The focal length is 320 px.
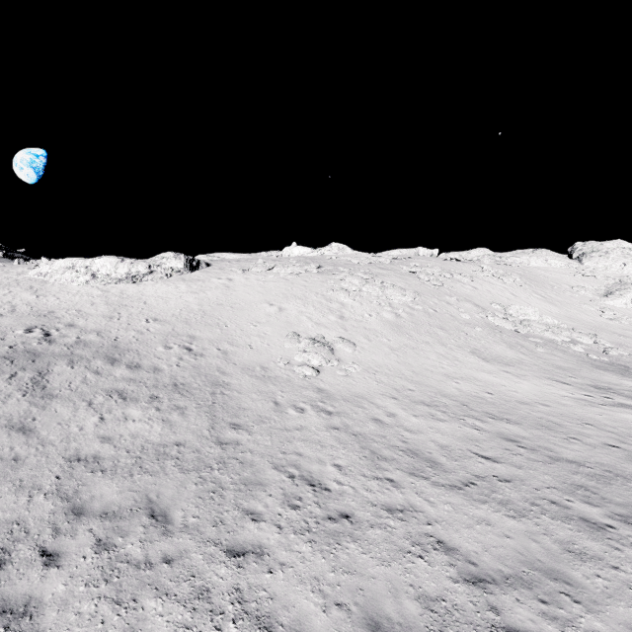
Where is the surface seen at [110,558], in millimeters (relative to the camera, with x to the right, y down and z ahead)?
(-4250, 5005, 6523)

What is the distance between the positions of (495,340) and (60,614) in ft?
81.8

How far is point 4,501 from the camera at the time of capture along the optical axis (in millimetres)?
7520

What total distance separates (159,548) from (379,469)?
6.29 m

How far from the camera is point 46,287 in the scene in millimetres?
26906

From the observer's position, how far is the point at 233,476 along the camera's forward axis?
363 inches

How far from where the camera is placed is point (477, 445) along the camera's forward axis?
1176cm

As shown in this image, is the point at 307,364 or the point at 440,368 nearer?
the point at 307,364

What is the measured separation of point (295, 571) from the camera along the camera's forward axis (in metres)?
6.62

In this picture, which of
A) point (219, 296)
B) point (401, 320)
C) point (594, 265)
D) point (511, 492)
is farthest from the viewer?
point (594, 265)

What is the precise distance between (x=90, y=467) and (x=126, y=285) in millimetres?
23258

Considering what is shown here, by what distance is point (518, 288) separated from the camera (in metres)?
37.5

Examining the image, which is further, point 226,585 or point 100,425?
point 100,425

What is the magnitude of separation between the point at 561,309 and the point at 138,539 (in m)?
40.5

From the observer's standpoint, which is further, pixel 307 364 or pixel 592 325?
pixel 592 325

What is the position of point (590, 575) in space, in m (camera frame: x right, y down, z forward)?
(6.08, 5.76, 7.02)

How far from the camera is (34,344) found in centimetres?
1597

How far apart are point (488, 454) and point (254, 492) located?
8.23 metres

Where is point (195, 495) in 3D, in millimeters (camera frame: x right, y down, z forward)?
(-3209, 4755, 8383)

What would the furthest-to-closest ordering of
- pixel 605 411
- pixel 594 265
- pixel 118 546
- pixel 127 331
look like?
pixel 594 265 > pixel 127 331 > pixel 605 411 > pixel 118 546

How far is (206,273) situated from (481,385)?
26.9m

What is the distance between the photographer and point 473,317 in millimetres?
26312

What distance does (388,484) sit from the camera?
30.9ft
